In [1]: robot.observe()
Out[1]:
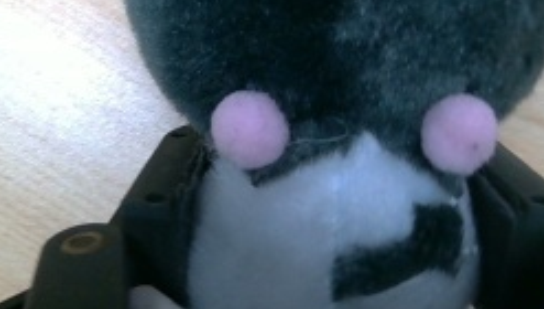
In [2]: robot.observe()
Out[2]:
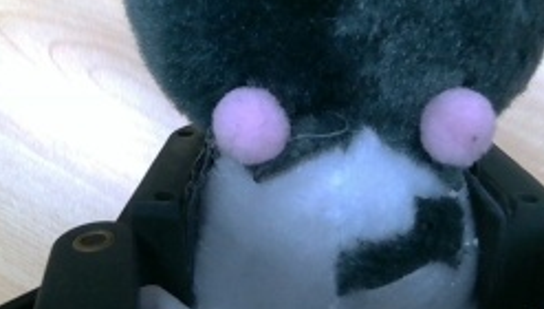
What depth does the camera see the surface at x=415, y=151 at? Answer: about 2.8 inches
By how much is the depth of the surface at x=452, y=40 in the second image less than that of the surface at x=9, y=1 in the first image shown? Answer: 1.9 inches
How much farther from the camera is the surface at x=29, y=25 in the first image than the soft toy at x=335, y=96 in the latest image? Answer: 1.8 inches
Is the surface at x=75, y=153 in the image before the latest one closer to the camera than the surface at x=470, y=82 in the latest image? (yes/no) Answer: no
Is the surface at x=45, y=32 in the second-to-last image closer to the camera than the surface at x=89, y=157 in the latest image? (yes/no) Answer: yes
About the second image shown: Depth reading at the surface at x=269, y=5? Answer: about 2.5 inches
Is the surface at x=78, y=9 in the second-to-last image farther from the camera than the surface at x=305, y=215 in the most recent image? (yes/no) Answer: yes
